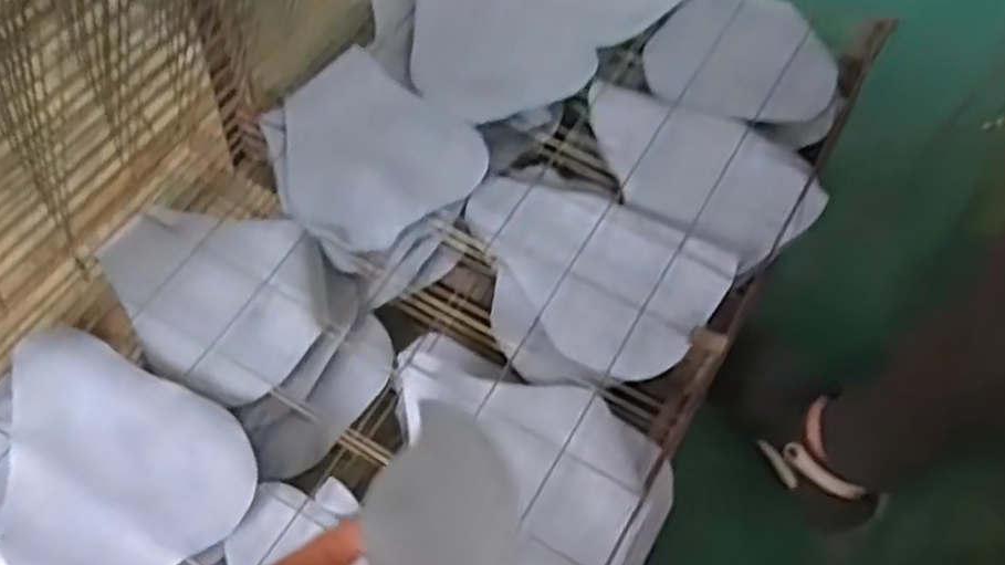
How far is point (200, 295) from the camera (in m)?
1.00
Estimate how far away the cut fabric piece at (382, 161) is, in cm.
107.4
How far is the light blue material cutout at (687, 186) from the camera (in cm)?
110.2
